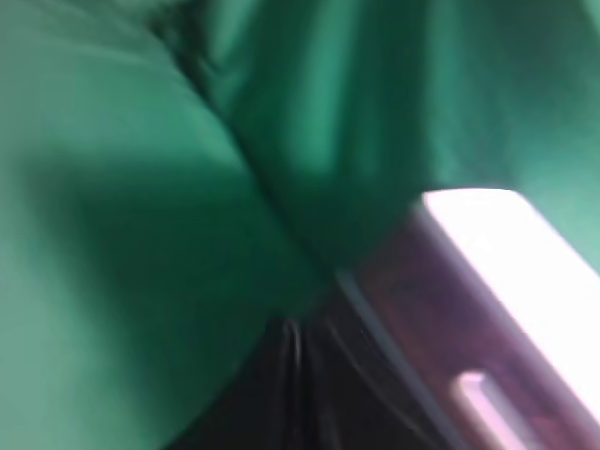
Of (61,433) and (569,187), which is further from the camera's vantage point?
(569,187)

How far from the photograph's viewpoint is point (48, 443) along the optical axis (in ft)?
1.290

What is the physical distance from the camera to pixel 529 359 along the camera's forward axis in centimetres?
33.9

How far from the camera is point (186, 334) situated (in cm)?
52.8

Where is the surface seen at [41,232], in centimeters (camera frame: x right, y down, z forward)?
(-26.9, 0.7, 51.4)

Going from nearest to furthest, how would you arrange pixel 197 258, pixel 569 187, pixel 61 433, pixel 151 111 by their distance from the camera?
1. pixel 61 433
2. pixel 569 187
3. pixel 197 258
4. pixel 151 111

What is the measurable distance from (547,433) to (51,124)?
0.622m

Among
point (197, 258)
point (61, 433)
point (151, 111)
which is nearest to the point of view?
point (61, 433)

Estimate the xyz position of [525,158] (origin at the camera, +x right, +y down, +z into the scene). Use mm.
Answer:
(249, -74, 542)

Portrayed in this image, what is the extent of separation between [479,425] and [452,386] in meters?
0.031

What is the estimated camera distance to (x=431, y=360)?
39.2 centimetres

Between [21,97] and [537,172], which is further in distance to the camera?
[21,97]

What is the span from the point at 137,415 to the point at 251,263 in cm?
25.6

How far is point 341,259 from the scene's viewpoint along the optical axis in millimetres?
717

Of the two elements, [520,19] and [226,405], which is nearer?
[226,405]

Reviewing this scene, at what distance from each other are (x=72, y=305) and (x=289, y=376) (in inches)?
17.57

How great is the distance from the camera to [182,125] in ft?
2.578

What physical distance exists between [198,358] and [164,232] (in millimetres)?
171

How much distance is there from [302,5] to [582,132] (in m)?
0.435

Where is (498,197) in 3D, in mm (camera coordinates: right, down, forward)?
(203, -28, 504)

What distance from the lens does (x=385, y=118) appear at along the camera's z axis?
65.4 centimetres

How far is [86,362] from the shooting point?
1.481ft

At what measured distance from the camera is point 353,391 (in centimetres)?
8.3
